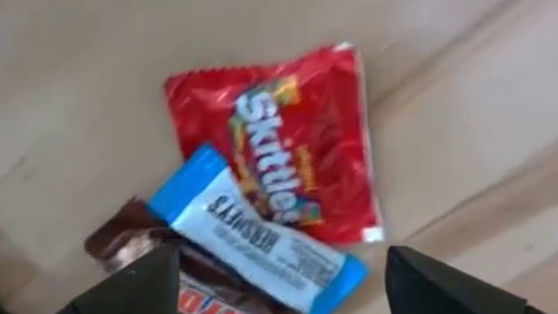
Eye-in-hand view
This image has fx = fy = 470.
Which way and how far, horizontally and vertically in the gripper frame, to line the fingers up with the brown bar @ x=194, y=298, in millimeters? The gripper should go 29 mm left and 53 mm down.
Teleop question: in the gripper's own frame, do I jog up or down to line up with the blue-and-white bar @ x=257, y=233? You'd move down.
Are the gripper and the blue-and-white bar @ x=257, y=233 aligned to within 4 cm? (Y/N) Y
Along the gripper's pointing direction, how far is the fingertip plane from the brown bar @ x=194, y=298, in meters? The brown bar @ x=194, y=298: 0.066 m.
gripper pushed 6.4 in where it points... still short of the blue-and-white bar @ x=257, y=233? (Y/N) N
